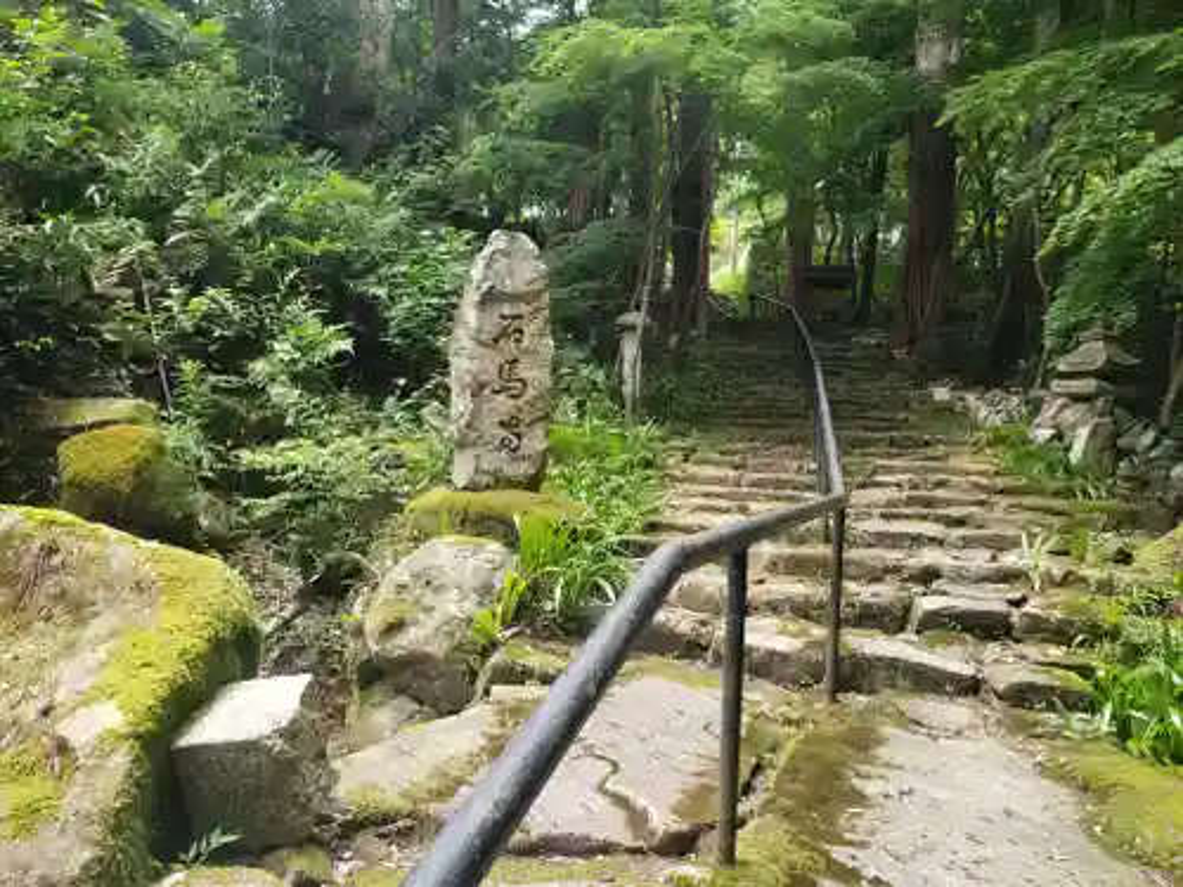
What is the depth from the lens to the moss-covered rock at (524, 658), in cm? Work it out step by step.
Edge pixels: (487, 661), (569, 661)
Real span across the line of sight ≈ 35.2 cm
Span in pixels = 569 − 487 = 82 px
Focal length ≈ 870 px
Depth = focal length × real span ÷ span in pixels = 870 × 35.2 ÷ 82 = 373.5 cm
